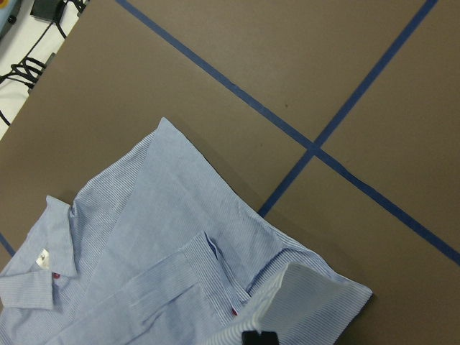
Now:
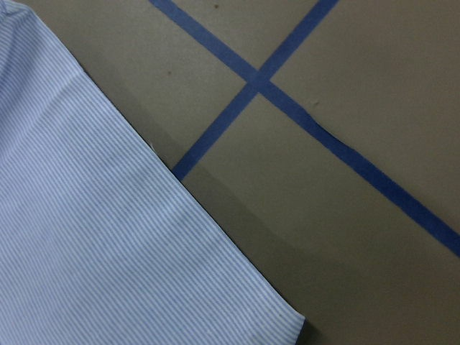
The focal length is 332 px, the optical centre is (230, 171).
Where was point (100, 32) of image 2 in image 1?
[217, 121]
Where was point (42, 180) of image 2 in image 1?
[191, 208]
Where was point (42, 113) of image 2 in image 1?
[188, 170]
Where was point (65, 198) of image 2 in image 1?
[206, 218]
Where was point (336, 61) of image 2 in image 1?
[358, 136]
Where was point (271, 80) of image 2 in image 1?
[321, 148]
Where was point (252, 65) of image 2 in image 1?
[309, 139]
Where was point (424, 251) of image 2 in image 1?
[412, 241]
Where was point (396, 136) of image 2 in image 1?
[394, 178]
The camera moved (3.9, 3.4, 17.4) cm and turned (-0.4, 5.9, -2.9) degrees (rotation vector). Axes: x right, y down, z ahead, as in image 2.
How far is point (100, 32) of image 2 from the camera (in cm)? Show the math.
In image 1: (217, 121)
Lens distortion: small
With the camera's turn undone = (217, 121) rotated by (0.4, -5.9, 2.9) degrees = (185, 117)
Parallax in x = 185 − 100 = 85 px
Pixels from centre = 185 − 230 = -45 px
Depth = (focal length × move right − pixels from centre × move ahead) ÷ parallax = (332 × 3.9 − (-45) × 17.4) ÷ 85 = (1294.8 − (-783)) ÷ 85 = 2077.8 ÷ 85 = 24.4 cm
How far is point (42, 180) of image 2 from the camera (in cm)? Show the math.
In image 1: (191, 208)
Lens distortion: small
With the camera's turn undone = (191, 208) rotated by (0.4, -5.9, 2.9) degrees = (154, 203)
Parallax in x = 154 − 42 = 112 px
Pixels from centre = 154 − 230 = -76 px
Depth = (focal length × move right − pixels from centre × move ahead) ÷ parallax = (332 × 3.9 − (-76) × 17.4) ÷ 112 = (1294.8 − (-1322.4)) ÷ 112 = 2617.2 ÷ 112 = 23.4 cm
